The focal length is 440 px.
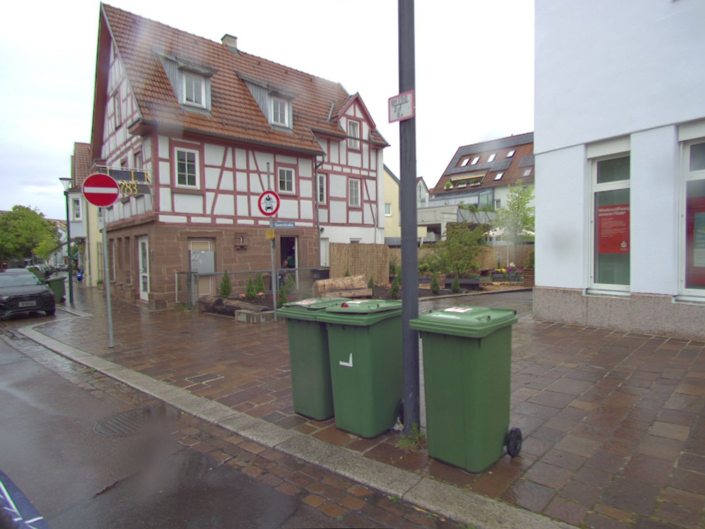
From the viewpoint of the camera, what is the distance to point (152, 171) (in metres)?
13.4

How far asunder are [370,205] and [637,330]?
15470 mm

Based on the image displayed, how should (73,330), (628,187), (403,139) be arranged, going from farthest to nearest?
1. (73,330)
2. (628,187)
3. (403,139)

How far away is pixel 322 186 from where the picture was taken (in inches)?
776

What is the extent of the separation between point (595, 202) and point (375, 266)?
10930 millimetres

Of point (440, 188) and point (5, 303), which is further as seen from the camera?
point (440, 188)

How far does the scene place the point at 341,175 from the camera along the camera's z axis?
20348 millimetres

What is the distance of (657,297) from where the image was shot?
710 centimetres

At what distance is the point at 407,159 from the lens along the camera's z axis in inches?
132

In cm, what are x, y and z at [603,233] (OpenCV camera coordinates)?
(457, -55, 808)

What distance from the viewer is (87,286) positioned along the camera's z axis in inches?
1125

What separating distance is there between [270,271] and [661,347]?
11147 mm

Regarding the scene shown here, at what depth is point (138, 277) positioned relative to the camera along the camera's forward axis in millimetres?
15476

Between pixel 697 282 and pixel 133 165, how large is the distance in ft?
51.2

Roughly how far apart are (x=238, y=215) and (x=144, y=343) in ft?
18.1

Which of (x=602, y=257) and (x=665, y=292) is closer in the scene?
(x=665, y=292)

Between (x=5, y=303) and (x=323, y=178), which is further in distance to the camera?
(x=323, y=178)

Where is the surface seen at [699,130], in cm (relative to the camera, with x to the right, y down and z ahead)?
(522, -196, 668)

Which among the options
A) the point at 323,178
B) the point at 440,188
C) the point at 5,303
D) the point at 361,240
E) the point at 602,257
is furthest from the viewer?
the point at 440,188

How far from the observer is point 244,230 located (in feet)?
50.9

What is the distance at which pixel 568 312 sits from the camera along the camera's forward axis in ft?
27.4

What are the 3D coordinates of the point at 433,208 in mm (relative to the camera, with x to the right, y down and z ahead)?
(7696, -5221, 41899)

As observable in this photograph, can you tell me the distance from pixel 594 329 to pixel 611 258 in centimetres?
136
